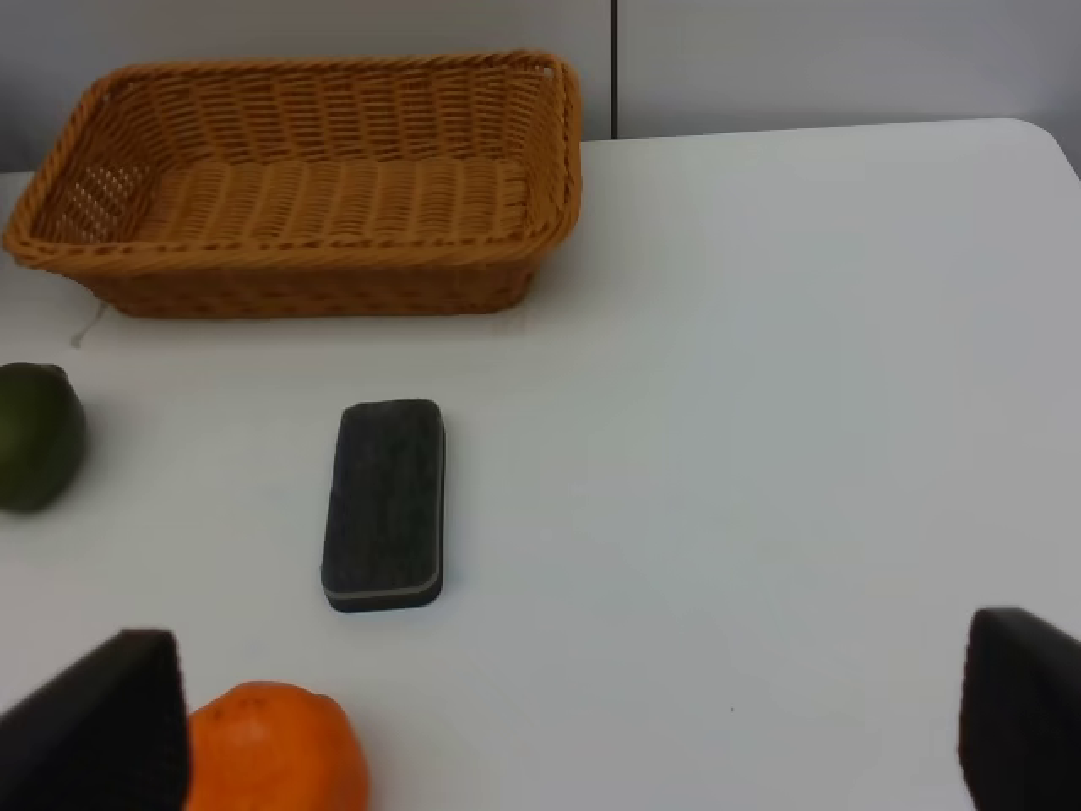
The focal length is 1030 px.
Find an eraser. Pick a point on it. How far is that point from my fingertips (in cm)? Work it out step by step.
Where the fingertips would meet: pixel (566, 664), depth ≈ 12.0 cm
Eraser: pixel (384, 502), depth ≈ 45.0 cm
Forward = object depth − fingertip depth = 45.0 − 12.0 = 33.0 cm
Right of the fingertips ≈ -7.3 cm
Down from the fingertips ≈ 1.2 cm
Total distance = √(forward² + right² + down²) = √(33.0² + (-7.3)² + 1.2²) = 33.8 cm
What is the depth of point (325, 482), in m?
0.483
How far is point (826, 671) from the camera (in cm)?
40.8
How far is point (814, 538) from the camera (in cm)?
45.0
